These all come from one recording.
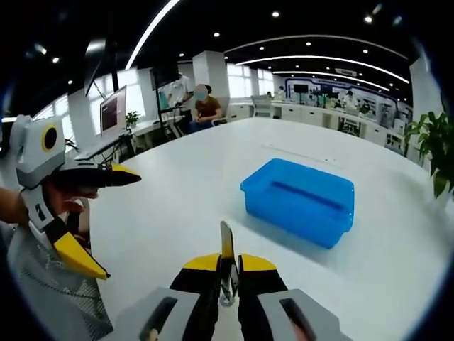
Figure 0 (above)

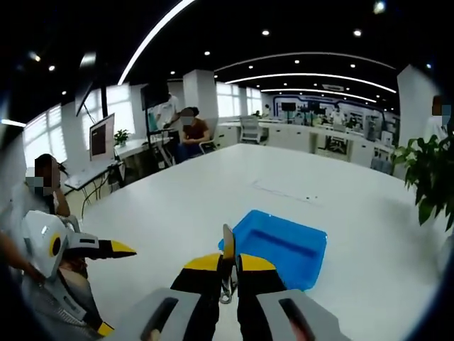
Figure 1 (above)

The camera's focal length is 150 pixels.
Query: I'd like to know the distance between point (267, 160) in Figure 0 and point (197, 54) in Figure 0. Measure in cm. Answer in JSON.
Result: {"answer_cm": 457}
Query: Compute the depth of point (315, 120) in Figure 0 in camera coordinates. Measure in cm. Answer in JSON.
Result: {"answer_cm": 197}
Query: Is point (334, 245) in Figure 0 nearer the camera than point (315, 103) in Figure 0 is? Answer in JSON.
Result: {"answer": true}
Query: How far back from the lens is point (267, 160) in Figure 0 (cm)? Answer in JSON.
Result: {"answer_cm": 41}
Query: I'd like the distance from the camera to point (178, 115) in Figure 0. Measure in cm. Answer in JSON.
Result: {"answer_cm": 202}
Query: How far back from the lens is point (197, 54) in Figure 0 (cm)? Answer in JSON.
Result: {"answer_cm": 313}
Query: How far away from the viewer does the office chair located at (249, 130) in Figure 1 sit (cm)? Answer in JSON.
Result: {"answer_cm": 279}
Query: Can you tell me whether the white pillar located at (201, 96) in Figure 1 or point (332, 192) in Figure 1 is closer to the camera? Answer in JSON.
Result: {"answer": "point (332, 192) in Figure 1"}
